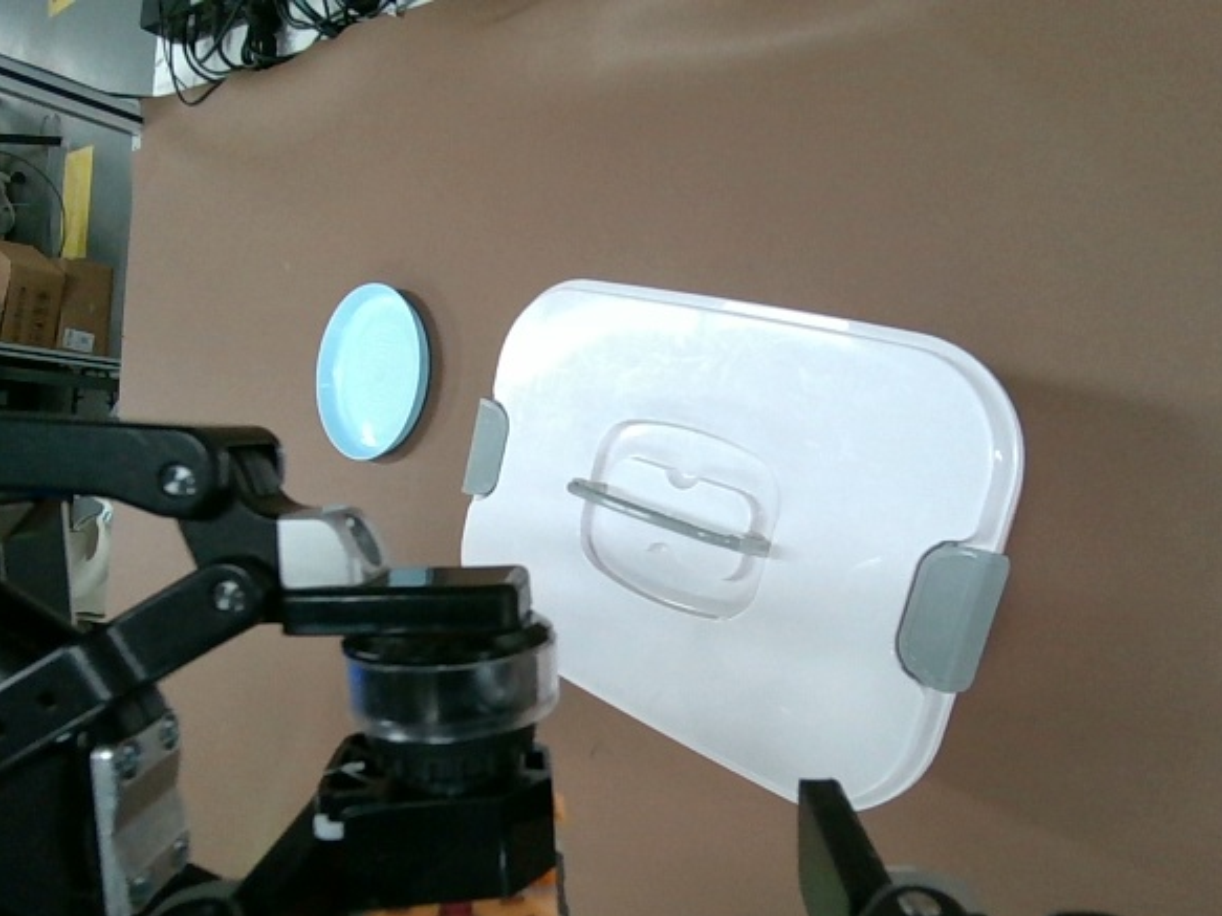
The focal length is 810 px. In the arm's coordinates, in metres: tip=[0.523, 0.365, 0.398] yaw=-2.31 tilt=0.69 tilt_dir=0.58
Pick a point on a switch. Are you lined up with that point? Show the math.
Switch: at (453, 862)
Going straight down, the gripper lands at: (582, 801)
Offset right in the picture ≈ 0.003 m
Offset up in the picture ≈ 0.000 m
Picture right, in the arm's axes = (cos(yaw), sin(yaw)) = (cos(-2.31), sin(-2.31)) = (-0.674, -0.739)
Picture up, in the arm's axes = (-sin(yaw), cos(yaw)) = (0.739, -0.674)
Move = offset right × picture right + offset up × picture up = 0.003 × (-0.674, -0.739) + 0.000 × (0.739, -0.674) = (-0.002, -0.002) m
Target = tip + move = (0.523, 0.365) + (-0.002, -0.002) = (0.521, 0.363) m
Distance to move = √((-0.002)² + (-0.002)²) = 0.003 m
Lined up (within 0.02 m)? 0.003 < 0.02, so yes
